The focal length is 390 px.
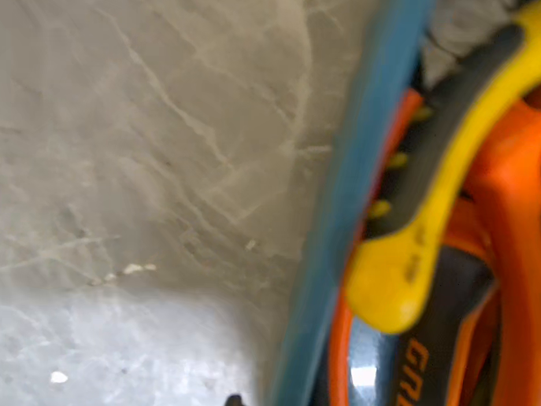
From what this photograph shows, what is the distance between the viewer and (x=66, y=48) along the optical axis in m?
0.105

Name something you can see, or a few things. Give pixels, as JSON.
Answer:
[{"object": "pliers", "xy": [507, 221]}]

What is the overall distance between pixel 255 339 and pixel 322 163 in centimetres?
5.8

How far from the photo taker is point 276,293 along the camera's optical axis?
12.7 centimetres

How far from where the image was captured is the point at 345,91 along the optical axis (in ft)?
0.391

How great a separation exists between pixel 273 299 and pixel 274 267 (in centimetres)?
1.0

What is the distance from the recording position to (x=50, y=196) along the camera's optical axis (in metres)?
0.111

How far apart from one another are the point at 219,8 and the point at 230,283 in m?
0.077

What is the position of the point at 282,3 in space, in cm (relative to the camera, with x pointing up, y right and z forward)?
(5.4, 0.3, 11.2)

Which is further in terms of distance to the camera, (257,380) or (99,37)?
(257,380)

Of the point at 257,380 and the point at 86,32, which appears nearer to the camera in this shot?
the point at 86,32

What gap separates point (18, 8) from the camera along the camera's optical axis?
10.1 cm

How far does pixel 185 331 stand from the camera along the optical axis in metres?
0.125

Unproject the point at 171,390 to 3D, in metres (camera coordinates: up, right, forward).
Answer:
(-0.058, -0.033, 0.128)

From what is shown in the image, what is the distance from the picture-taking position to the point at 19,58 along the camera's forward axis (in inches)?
4.07

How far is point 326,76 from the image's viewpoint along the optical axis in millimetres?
117
